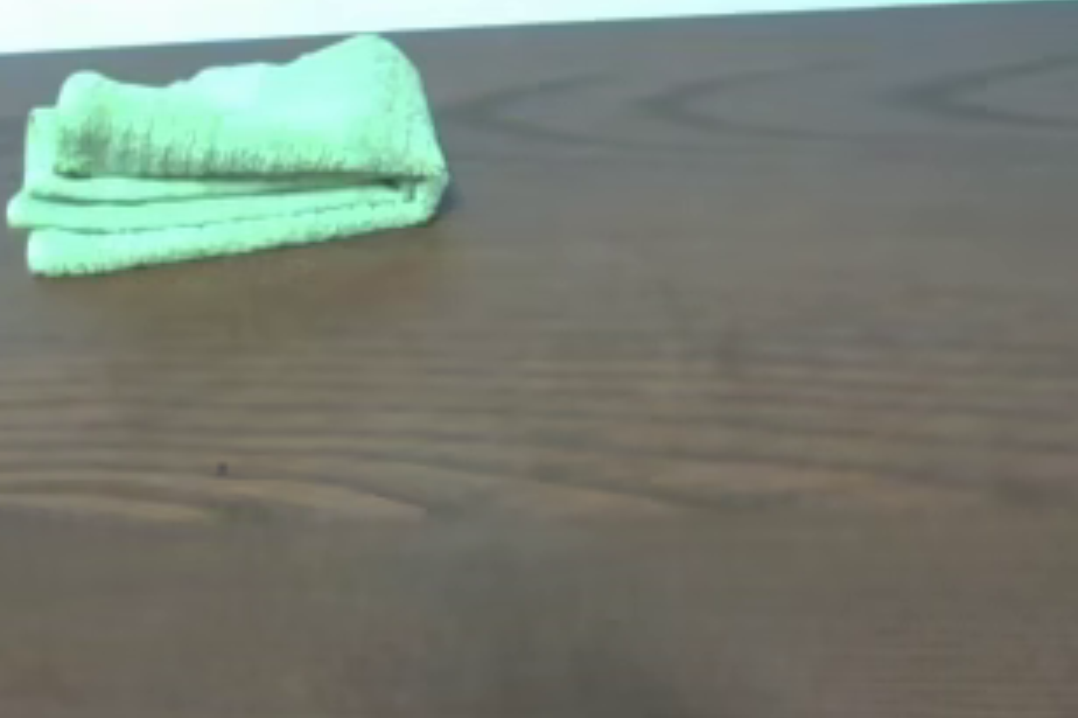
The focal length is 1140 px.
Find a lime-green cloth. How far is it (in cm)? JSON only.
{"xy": [260, 155], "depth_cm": 41.9}
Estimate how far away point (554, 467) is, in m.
0.334
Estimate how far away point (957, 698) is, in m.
0.266
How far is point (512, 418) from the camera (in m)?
0.352
